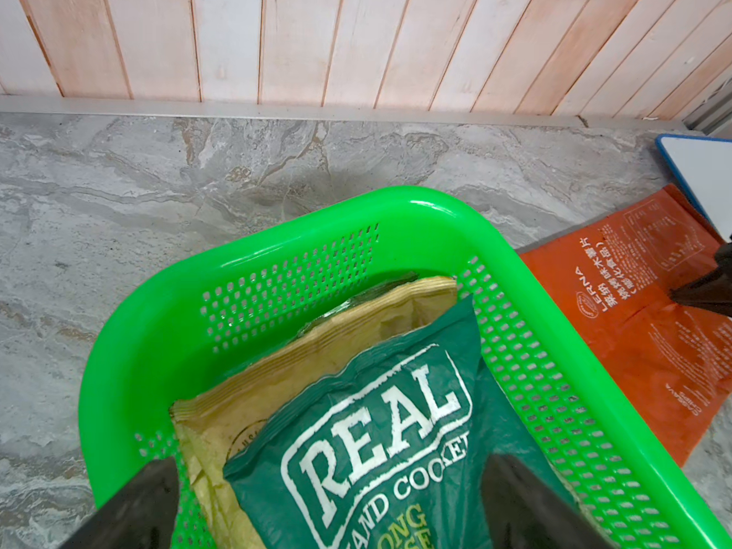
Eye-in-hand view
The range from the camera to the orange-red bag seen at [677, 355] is thirty-five centimetres.
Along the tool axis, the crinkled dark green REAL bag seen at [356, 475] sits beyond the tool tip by seven centimetres.
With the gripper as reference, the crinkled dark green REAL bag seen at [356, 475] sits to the right.
